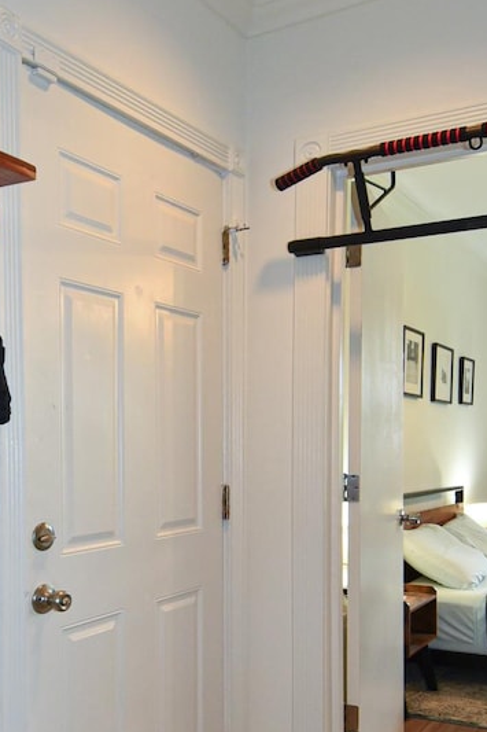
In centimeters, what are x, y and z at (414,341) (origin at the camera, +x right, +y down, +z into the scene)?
(105, -14, 503)

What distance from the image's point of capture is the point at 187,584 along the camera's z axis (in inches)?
92.1

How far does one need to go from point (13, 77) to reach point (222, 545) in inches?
56.6

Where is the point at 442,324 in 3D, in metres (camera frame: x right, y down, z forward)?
(1.37, -0.27, 5.63)

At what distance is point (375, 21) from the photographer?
8.51 ft

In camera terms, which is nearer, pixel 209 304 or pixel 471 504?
pixel 209 304

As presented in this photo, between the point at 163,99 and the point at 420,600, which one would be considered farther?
the point at 420,600

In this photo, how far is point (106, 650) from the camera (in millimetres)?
2009

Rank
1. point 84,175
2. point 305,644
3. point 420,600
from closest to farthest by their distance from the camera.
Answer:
1. point 84,175
2. point 305,644
3. point 420,600

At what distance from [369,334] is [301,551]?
2.55 ft

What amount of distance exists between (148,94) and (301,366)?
0.90m

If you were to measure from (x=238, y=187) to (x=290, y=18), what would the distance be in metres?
0.55

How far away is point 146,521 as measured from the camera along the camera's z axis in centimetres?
219

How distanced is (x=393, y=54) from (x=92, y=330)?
1292 millimetres

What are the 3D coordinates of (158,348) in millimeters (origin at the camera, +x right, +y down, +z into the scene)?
(-237, -46, 2287)

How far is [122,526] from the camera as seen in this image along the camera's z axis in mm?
2102

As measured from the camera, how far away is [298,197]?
8.62 ft

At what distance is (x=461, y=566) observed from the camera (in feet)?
13.9

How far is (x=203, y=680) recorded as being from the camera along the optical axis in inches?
94.0

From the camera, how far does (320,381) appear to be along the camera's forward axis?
100 inches

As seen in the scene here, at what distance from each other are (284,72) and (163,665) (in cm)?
189

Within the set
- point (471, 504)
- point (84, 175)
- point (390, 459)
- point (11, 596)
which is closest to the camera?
point (11, 596)
